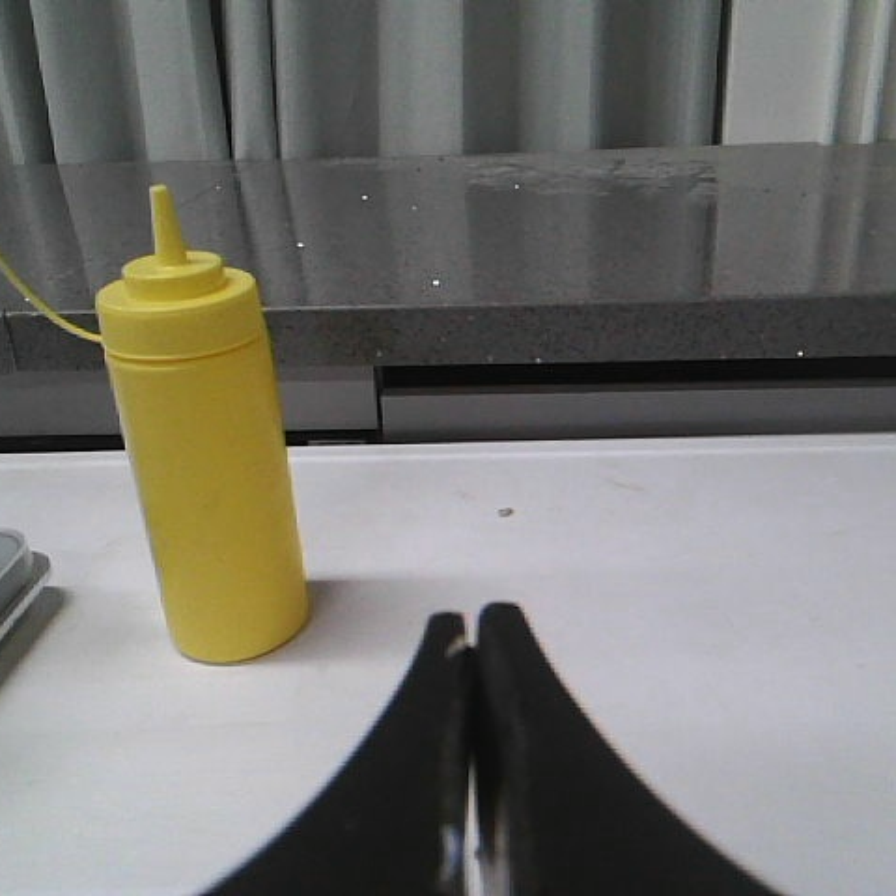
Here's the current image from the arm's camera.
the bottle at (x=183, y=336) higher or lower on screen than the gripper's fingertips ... higher
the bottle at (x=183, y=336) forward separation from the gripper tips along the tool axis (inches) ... 9
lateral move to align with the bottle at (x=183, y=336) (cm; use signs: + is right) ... -11
